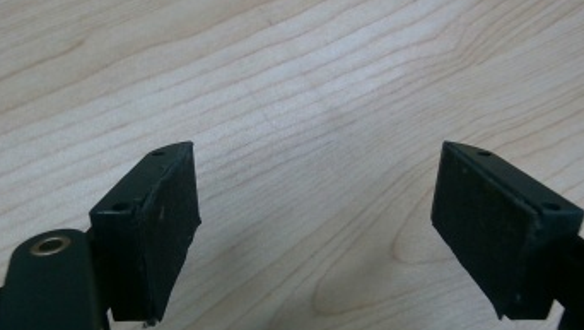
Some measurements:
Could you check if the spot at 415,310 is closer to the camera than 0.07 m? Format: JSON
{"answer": false}
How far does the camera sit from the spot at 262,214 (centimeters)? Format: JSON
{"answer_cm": 12}
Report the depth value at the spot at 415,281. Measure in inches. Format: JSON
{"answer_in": 5}
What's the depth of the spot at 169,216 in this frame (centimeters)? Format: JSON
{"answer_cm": 8}
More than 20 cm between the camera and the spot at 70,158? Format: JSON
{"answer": false}
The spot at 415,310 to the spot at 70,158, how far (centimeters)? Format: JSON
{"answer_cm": 12}
